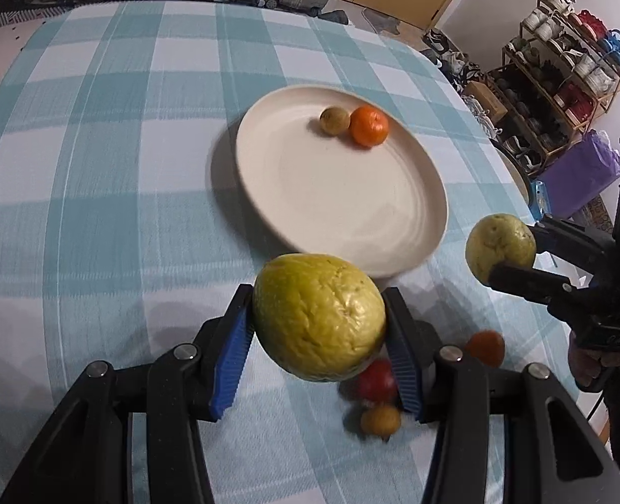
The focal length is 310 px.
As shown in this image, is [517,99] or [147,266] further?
[517,99]

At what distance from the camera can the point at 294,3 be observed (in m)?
1.307

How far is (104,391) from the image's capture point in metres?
0.064

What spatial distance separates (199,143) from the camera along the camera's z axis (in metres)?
0.254

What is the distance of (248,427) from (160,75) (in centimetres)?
33.9

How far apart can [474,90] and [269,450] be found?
1964 mm

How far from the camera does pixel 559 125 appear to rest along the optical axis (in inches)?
50.60

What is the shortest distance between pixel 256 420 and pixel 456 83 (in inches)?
84.00

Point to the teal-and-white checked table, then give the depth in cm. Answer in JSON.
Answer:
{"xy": [86, 180], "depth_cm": 19.8}

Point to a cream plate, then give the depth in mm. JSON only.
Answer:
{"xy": [277, 195], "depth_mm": 257}

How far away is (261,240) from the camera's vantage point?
0.788 ft

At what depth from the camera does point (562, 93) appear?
3.718ft

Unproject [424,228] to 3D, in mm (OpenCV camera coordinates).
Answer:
(115, -21, 295)

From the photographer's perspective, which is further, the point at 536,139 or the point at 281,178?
the point at 536,139

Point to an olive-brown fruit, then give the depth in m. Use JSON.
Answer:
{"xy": [334, 120], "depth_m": 0.294}

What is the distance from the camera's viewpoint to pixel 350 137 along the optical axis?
0.321 meters

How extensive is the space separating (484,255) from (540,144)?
5.995ft

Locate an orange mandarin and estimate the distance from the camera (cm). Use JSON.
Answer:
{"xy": [368, 127], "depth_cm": 30.0}

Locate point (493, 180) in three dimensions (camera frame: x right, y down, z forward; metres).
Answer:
(0.293, -0.107, 0.422)

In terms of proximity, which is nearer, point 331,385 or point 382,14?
point 331,385

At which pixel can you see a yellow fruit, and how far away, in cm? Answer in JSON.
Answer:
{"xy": [319, 316], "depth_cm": 10.2}

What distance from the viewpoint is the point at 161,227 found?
21.3 centimetres
